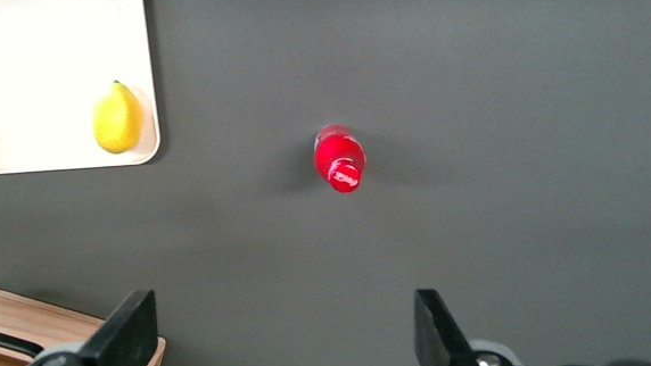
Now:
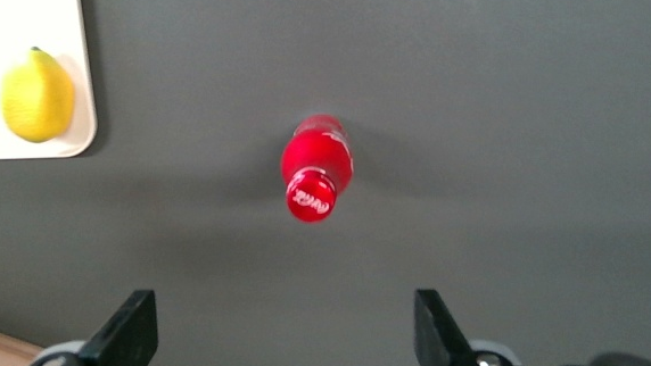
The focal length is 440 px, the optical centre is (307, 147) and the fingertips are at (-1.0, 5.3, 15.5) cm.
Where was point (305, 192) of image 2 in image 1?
[342, 173]
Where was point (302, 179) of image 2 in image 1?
[337, 165]
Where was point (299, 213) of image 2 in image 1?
[338, 186]
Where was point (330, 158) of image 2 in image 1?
[353, 152]
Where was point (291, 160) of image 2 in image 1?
[327, 156]
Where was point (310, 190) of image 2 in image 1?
[344, 172]
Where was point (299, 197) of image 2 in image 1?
[338, 176]
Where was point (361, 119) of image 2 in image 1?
[365, 127]
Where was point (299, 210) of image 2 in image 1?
[338, 185]
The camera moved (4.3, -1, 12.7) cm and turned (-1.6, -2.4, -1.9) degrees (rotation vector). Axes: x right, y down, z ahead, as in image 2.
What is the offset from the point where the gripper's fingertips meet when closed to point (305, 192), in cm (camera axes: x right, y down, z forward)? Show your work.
In image 1: (342, 173)
Lens distortion: small
Without the rotation = (342, 173) rotated by (1.6, 2.4, 1.9) degrees = (360, 162)
Shift in x = 360 - 305 = 55 px
Pixels from centre = 360 - 307 = 53 px
Depth = (focal length · move right - pixels from centre · move ahead) / shift = (440 · 4.3 - 53 · 12.7) / 55 = (1892 - 673.1) / 55 = 1218.9 / 55 = 22.2 cm
Right of the camera = (x - centre x) · depth / focal length = (305 - 307) · 22.2 / 440 = -0.1 cm
Down from the camera = (y - centre y) · depth / focal length = (192 - 147) · 22.2 / 440 = 2.3 cm
From the fingertips = (right, down, depth) - fingertips = (-0.1, 2.3, 22.2) - (-1.0, 5.3, 15.5) = (0.9, -3.0, 6.7) cm
Would the fingertips close on that exact spot? no
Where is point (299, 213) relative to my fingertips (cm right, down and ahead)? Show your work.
In image 1: (338, 186)
Lens distortion: small
Without the rotation = (338, 186) rotated by (1.6, 2.4, 1.9) degrees = (355, 175)
Shift in x = 355 - 299 = 56 px
Pixels from centre = 355 - 307 = 48 px
Depth = (focal length · move right - pixels from centre · move ahead) / shift = (440 · 4.3 - 48 · 12.7) / 56 = (1892 - 609.6) / 56 = 1282.4 / 56 = 22.9 cm
Right of the camera = (x - centre x) · depth / focal length = (299 - 307) · 22.9 / 440 = -0.4 cm
Down from the camera = (y - centre y) · depth / focal length = (213 - 147) · 22.9 / 440 = 3.4 cm
From the fingertips = (right, down, depth) - fingertips = (-0.4, 3.4, 22.9) - (-1.0, 5.3, 15.5) = (0.6, -1.9, 7.4) cm
Would the fingertips close on that exact spot? no
